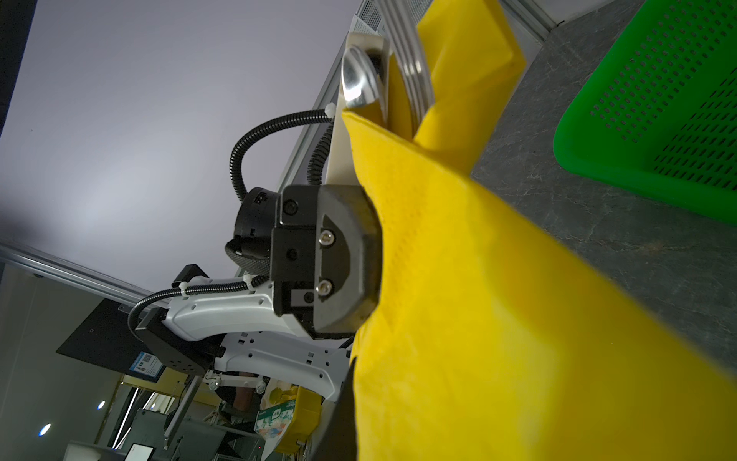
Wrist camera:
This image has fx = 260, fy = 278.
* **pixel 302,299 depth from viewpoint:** 14.5 cm
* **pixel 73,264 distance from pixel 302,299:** 83.2 cm
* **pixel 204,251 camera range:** 64.8 cm
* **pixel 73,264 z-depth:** 62.0 cm
